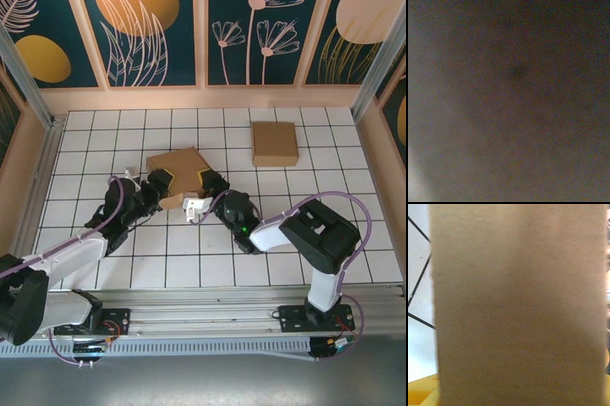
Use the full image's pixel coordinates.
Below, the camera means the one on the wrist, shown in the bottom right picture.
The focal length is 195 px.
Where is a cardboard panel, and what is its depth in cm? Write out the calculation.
Pixel: (516, 303)
Endpoints: (434, 303), (606, 303)
Span in pixels = 606 - 434 = 172 px
Physical span ≈ 4.9 cm
Depth = focal length * physical span / span in pixels = 195 * 4.9 / 172 = 5.6 cm
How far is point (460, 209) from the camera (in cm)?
5.3
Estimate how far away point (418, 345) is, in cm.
25.4
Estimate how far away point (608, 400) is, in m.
0.06
